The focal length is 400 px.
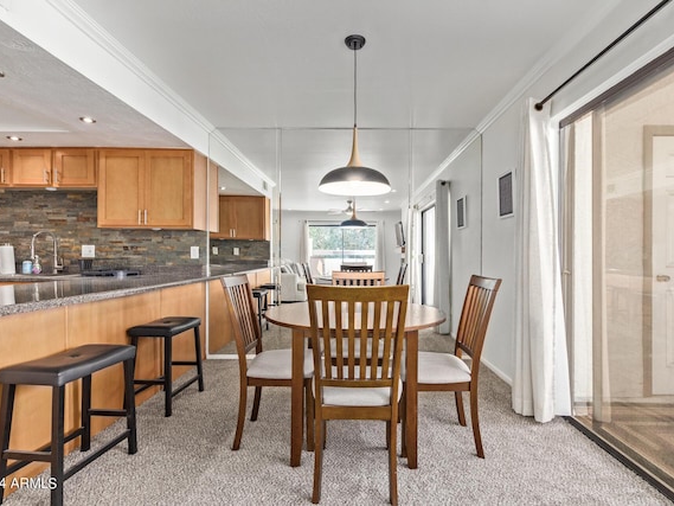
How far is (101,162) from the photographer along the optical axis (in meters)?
4.14

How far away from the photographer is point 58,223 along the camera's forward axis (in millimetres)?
4521

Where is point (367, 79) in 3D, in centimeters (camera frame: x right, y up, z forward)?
(23, 130, 298)

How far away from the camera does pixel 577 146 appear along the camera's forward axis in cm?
255

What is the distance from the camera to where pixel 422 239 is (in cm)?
565

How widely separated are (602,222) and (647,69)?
86 cm

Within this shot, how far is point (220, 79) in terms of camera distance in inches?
120

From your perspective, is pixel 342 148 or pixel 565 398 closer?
pixel 565 398

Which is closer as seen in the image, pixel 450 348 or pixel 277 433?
pixel 277 433

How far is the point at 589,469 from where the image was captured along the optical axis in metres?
1.97

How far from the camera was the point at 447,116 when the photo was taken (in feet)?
12.4

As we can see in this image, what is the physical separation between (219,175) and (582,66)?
367 cm

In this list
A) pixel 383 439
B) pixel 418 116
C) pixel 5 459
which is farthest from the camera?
pixel 418 116

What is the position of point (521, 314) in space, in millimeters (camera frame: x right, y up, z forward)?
(1274, -424, 2692)

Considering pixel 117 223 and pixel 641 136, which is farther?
pixel 117 223

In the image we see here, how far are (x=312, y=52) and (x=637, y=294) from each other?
2.38 m

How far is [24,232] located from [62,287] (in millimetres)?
2925

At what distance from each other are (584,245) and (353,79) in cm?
199

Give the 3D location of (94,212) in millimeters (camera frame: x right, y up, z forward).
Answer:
(-2692, 447, 4541)

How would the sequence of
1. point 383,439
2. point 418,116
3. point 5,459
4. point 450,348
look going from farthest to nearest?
point 450,348
point 418,116
point 383,439
point 5,459

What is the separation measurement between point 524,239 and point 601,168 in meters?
0.62

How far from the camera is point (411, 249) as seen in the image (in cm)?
445

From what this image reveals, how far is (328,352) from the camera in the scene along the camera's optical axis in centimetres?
165
